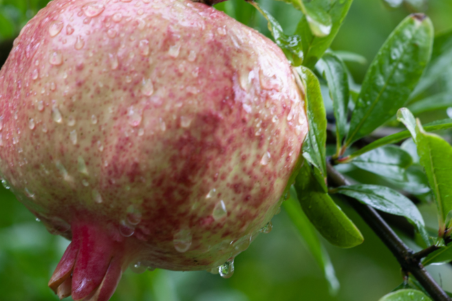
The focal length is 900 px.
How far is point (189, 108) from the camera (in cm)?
22.2
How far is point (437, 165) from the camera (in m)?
0.248
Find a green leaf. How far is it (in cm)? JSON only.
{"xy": [440, 127], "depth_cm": 24.7}
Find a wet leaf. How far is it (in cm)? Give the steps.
Pixel: (392, 75)
Edge pixels: (347, 144), (425, 16)
Size in the image = sqrt((425 - 347)^2 + (144 - 16)^2) = 150 px
Real size ≈ 4.5 cm
Depth = focal length * real size / size in the image = 900 * 4.5 / 150 = 27.0 cm
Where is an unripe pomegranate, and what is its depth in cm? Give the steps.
Pixel: (144, 131)
Edge pixels: (9, 57), (277, 205)
Size in the image = sqrt((277 - 9)^2 + (205 - 57)^2) = 306 px
Real size ≈ 7.7 cm
Depth = focal length * real size / size in the image = 900 * 7.7 / 306 = 22.6 cm
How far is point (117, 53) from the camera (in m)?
0.225
